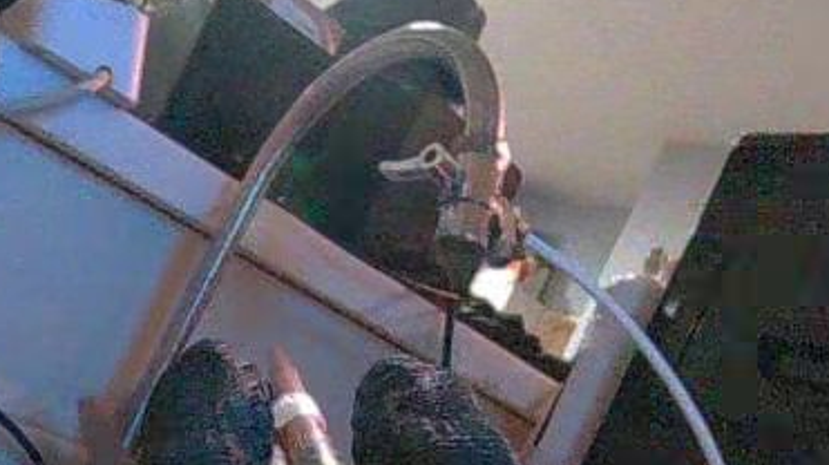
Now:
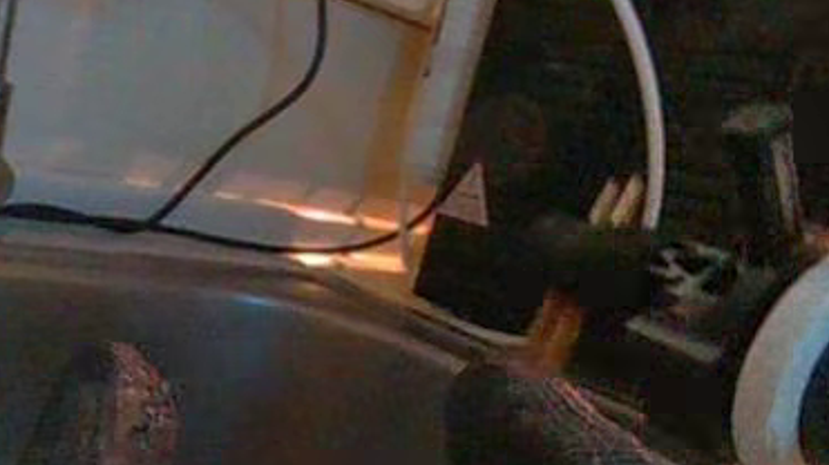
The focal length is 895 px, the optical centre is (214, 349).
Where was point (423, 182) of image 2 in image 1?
out of view
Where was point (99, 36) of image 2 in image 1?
hidden
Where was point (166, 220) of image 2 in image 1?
out of view
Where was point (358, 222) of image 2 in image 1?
out of view
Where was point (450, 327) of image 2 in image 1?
out of view
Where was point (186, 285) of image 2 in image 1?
out of view
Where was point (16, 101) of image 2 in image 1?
hidden
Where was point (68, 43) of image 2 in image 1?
hidden
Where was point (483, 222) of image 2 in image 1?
out of view
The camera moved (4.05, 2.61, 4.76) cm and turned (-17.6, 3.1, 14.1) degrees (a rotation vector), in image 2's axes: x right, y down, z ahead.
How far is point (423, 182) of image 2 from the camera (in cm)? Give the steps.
Same point in image 1: out of view, so can't triangulate
Estimated depth: about 66.3 cm
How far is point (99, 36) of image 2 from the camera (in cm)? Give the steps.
Same point in image 1: hidden, so can't triangulate
Estimated depth: about 59.2 cm
